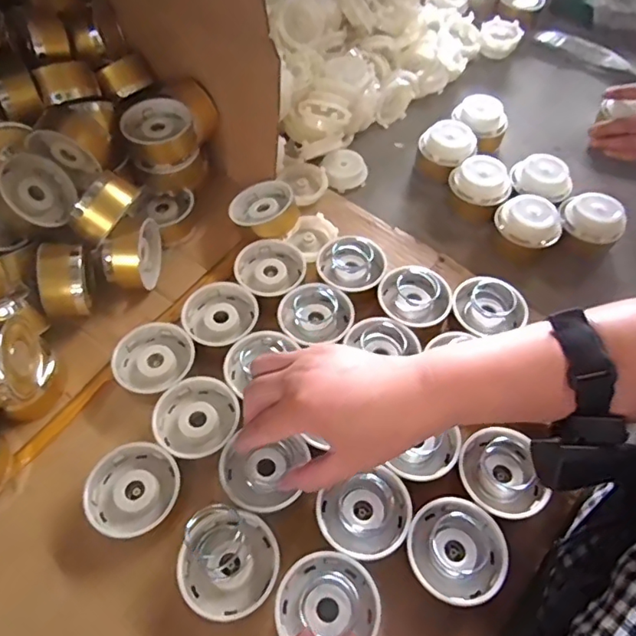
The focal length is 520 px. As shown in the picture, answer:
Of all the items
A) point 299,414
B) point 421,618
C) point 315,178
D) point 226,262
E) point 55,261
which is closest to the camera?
point 299,414

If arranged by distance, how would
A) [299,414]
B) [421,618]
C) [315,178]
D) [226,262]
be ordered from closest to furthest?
[299,414], [421,618], [226,262], [315,178]

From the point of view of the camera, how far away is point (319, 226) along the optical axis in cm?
53.9

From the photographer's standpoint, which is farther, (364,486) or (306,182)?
(306,182)

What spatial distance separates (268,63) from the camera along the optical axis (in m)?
0.446

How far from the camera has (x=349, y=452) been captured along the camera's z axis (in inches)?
12.70

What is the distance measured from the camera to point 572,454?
12.54 inches

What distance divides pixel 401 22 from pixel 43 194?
18.29 inches

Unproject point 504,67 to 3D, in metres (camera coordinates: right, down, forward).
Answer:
(0.249, -0.334, 0.690)

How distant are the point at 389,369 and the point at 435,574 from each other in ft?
0.497

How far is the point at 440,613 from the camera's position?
1.163ft

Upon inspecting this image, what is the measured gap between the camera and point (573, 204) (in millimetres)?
516

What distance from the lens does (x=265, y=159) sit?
0.521m

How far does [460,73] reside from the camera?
66.5cm

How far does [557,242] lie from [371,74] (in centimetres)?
27.4

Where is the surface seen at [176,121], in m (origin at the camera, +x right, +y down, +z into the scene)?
(-0.138, -0.191, 0.502)

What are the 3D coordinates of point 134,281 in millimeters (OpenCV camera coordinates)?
(-165, -33, 464)

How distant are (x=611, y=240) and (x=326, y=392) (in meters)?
0.367

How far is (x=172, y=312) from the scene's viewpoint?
496 millimetres

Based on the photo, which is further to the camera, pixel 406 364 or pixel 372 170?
pixel 372 170

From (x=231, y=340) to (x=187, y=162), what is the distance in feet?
0.633

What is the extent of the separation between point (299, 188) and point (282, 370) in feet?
0.939

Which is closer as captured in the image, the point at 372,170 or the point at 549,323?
the point at 549,323
